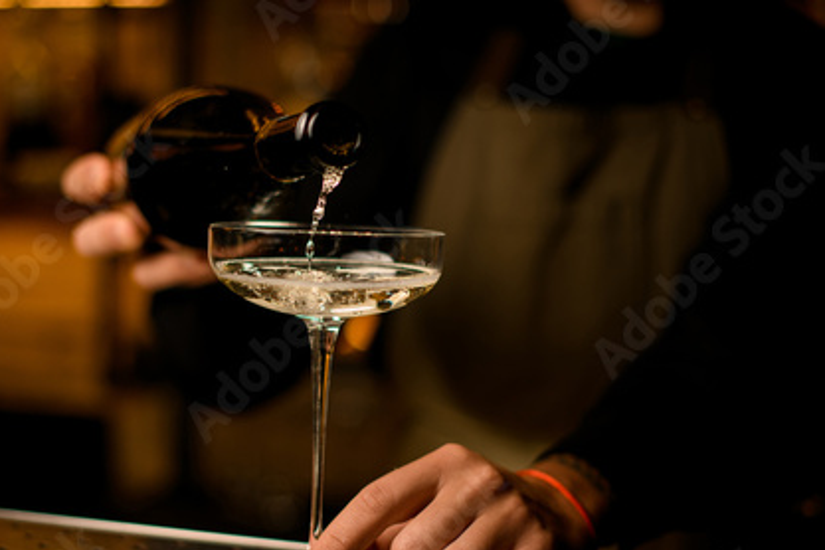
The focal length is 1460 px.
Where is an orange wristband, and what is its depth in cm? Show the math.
Location: (564, 495)
Edge pixels: (525, 469), (596, 535)
Apparent span = sqrt((596 - 525)^2 + (535 - 469)^2) = 97 px
Actual span ≈ 5.0 cm
Depth = focal length * actual span / apparent span = 1460 * 5.0 / 97 = 75.3 cm
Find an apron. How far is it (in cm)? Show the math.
Location: (545, 262)
Edge pixels: (418, 456), (640, 107)
Apparent span = sqrt((640 - 418)^2 + (456 - 107)^2) = 414 px
Actual span ≈ 31.6 cm
Depth = focal length * actual span / apparent span = 1460 * 31.6 / 414 = 111.4 cm
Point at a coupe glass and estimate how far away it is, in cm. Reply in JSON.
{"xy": [323, 305], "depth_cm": 64.3}
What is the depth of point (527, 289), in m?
1.121
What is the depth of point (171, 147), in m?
0.775
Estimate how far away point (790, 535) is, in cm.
102.8
